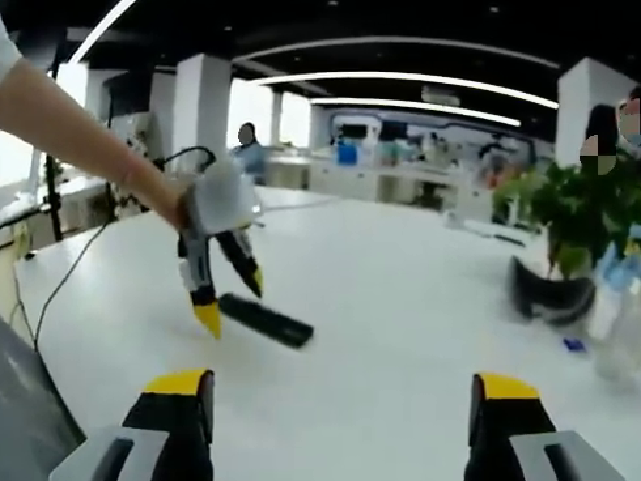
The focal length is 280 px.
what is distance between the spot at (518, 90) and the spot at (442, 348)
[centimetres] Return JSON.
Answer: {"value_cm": 490.9}
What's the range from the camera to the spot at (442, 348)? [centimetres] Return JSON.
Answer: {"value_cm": 31.0}
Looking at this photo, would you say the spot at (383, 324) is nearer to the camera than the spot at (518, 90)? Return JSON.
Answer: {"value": true}
